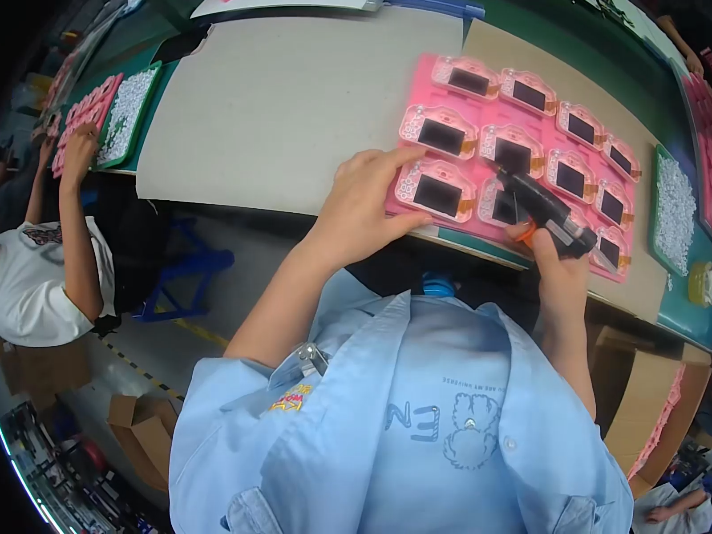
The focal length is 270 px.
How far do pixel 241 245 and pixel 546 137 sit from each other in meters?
1.112

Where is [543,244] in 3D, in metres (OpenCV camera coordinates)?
(0.162, -0.021, 0.197)

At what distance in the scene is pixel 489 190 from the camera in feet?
0.863

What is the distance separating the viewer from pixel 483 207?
266 millimetres

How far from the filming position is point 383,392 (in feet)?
0.518

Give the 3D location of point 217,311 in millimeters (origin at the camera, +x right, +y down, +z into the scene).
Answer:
(-673, 205, 1187)

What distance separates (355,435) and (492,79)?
395mm

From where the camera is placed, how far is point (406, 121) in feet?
0.876

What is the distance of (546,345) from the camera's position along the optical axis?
254 millimetres

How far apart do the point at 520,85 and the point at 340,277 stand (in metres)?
0.407

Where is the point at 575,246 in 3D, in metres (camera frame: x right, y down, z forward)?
(0.188, -0.021, 0.181)

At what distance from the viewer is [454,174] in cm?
27.5

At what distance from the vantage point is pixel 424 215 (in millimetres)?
266

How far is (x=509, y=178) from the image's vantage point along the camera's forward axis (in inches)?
8.17

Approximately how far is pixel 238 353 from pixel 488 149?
1.240 feet

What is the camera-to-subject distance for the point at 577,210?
0.247 metres
